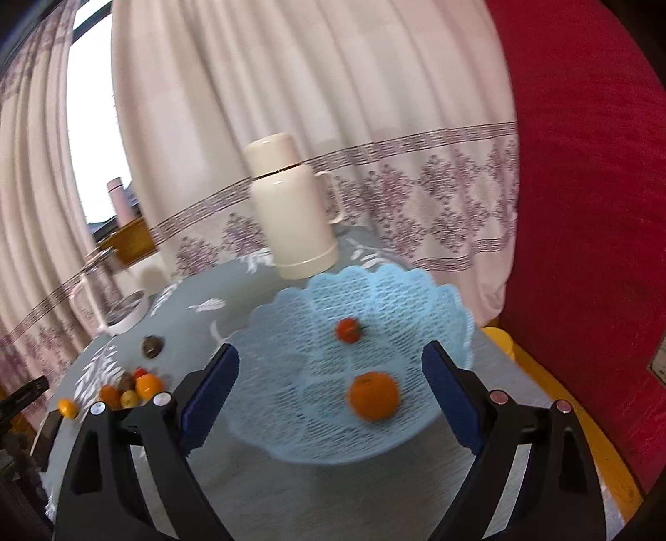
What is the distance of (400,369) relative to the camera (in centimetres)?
21.3

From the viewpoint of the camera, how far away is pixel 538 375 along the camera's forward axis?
71.7 cm

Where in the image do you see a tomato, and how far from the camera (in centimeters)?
(348, 330), 25.5 centimeters

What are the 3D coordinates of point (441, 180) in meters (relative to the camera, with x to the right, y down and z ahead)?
(0.320, -0.269, 0.657)

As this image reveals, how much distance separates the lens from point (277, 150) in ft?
1.209

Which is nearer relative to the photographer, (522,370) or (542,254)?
(522,370)

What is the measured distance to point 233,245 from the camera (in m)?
0.664

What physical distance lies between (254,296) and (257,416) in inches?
10.60

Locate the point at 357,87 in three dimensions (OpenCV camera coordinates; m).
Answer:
(0.074, -0.509, 0.561)

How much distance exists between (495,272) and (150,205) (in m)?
1.165

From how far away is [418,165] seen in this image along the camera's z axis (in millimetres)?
667

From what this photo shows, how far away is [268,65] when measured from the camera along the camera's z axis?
48.2 centimetres

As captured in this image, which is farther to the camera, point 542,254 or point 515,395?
point 542,254

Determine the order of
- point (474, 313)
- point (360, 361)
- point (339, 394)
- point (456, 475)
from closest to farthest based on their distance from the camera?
point (456, 475) < point (339, 394) < point (360, 361) < point (474, 313)

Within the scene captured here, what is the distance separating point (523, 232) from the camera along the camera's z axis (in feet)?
2.585

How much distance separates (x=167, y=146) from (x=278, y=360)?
63.4 cm

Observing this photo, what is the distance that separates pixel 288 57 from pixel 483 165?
0.672m

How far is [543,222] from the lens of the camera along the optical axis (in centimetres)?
67.8
